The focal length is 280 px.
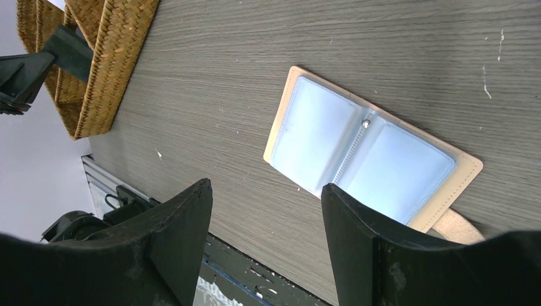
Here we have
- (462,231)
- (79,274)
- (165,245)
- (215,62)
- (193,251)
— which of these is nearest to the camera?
(79,274)

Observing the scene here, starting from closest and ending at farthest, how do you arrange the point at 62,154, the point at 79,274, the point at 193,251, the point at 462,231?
the point at 79,274, the point at 193,251, the point at 462,231, the point at 62,154

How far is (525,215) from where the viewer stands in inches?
6.73

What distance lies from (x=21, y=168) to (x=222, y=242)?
1.805 ft

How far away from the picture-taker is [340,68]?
0.218 m

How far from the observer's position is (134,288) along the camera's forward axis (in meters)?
0.064

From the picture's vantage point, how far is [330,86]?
227mm

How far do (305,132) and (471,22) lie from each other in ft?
0.439

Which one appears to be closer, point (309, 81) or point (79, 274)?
point (79, 274)

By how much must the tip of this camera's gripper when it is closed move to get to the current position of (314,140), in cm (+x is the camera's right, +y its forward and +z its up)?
(4.0, 9.1, 2.9)

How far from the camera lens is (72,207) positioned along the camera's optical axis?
726 millimetres

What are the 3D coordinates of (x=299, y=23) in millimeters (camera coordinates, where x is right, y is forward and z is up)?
(23, 228, 109)

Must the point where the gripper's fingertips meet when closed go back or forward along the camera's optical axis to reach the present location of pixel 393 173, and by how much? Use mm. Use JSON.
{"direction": "forward", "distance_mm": 58}

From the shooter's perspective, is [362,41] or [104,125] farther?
[104,125]

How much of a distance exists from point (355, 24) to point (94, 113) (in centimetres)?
44.6

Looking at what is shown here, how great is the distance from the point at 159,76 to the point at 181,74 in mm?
53

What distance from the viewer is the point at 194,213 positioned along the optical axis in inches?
4.44

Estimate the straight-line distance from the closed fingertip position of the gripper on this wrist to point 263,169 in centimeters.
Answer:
15.7

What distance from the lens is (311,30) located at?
8.80 inches

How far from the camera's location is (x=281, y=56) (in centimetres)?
24.9

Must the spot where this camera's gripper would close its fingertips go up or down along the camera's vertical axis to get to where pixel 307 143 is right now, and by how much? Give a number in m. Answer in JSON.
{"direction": "up", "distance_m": 0.027}

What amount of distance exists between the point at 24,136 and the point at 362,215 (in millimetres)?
781

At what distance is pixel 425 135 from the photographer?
7.58 inches

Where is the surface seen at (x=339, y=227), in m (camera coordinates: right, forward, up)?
(0.026, 0.109, -0.029)

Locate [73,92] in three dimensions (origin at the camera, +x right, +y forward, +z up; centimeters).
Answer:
(-37.4, 51.2, 11.6)

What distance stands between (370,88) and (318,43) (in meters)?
0.057

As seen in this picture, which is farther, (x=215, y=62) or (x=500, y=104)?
(x=215, y=62)
